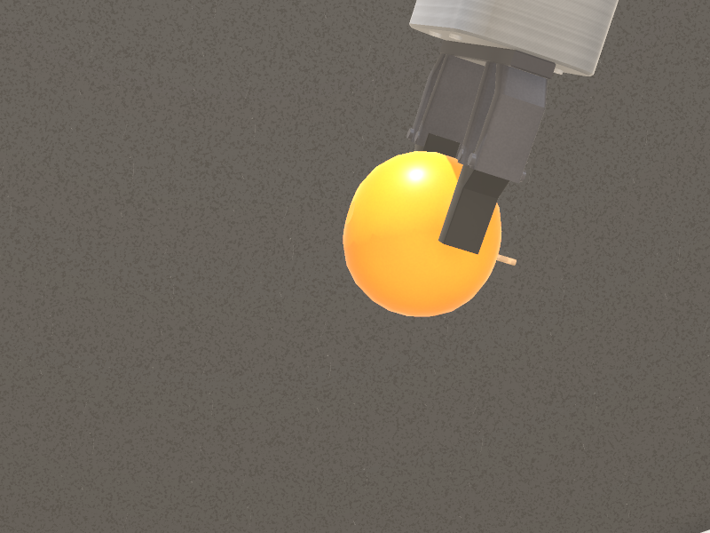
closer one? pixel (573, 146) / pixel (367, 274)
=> pixel (367, 274)
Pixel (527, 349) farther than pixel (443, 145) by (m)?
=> ~2.24 m
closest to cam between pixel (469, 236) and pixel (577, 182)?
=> pixel (469, 236)
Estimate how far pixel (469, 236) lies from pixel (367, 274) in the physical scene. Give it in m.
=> ~0.05 m
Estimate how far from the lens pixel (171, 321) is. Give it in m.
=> ~2.83 m
